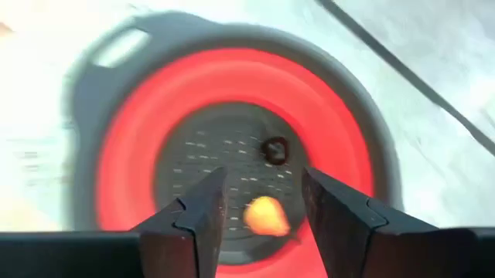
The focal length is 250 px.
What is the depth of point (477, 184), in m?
0.420
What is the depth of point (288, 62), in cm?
18.3
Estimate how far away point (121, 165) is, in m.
0.160
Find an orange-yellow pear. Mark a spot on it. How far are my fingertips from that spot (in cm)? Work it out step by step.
Where the fingertips would meet: pixel (270, 180), depth ≈ 10.9 cm
Orange-yellow pear: pixel (265, 218), depth ≈ 21.3 cm
Ahead = object depth - fingertip depth = 21.3 - 10.9 = 10.4 cm
Right of the fingertips ≈ 0.6 cm
Down from the fingertips ≈ 5.0 cm
Straight-line distance = √(ahead² + right² + down²) = √(10.4² + 0.6² + 5.0²) = 11.6 cm
